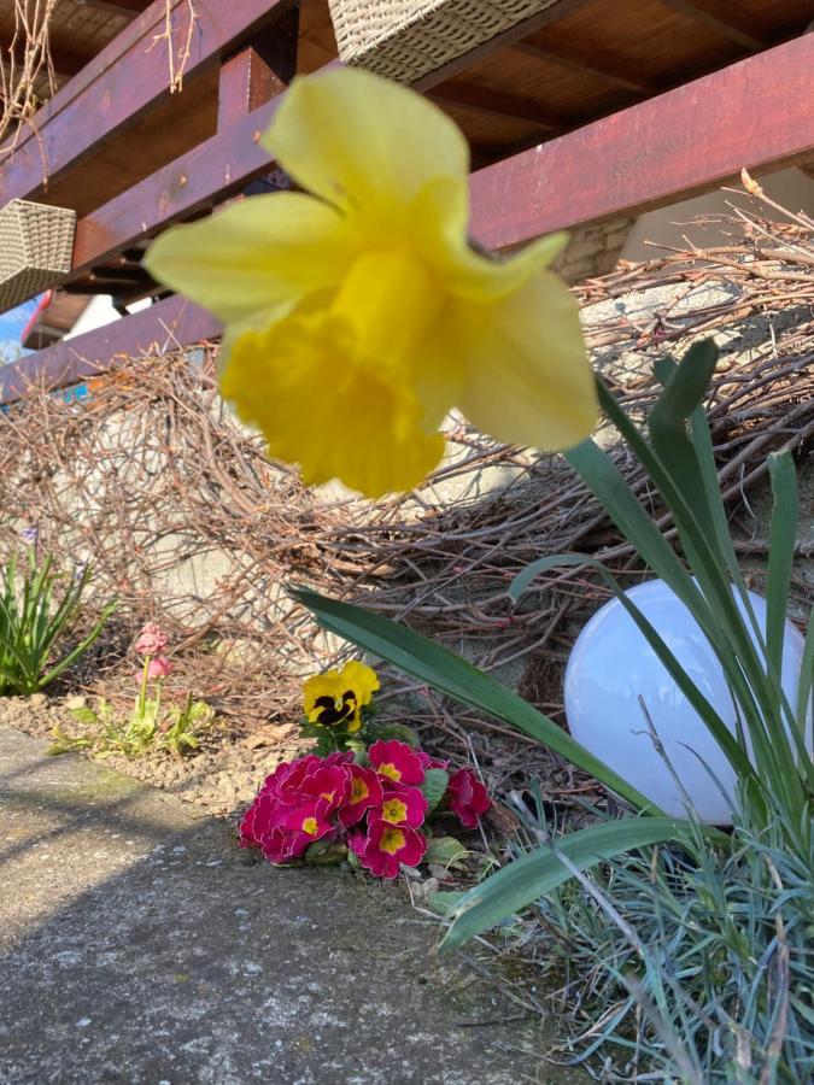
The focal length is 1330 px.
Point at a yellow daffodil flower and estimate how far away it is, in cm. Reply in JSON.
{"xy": [378, 297], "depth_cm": 23.4}
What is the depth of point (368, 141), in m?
0.232
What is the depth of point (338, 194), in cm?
23.9
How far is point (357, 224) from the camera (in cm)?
24.0
